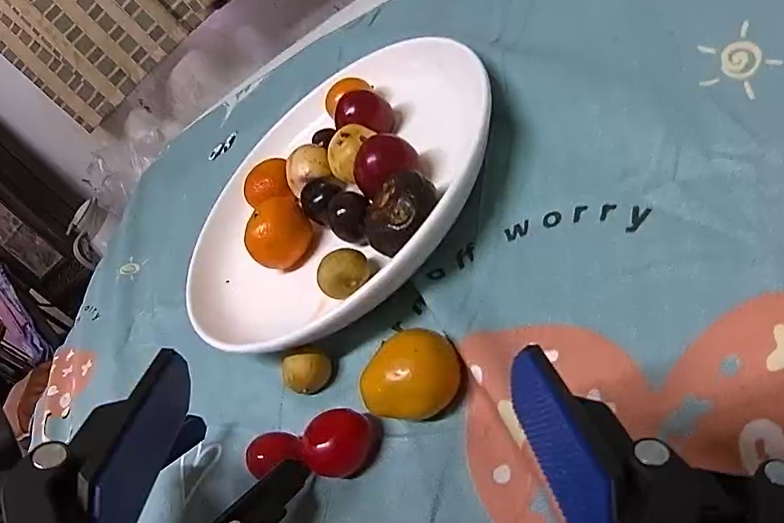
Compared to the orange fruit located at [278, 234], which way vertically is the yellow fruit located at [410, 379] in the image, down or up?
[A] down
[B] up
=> [A]
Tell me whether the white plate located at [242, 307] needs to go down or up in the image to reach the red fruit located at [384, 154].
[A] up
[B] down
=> [A]
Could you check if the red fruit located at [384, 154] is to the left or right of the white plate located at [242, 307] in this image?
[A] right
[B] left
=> [A]
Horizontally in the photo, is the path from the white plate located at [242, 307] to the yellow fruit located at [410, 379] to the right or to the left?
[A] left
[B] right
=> [B]
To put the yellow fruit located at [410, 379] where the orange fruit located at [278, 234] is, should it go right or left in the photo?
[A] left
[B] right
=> [A]
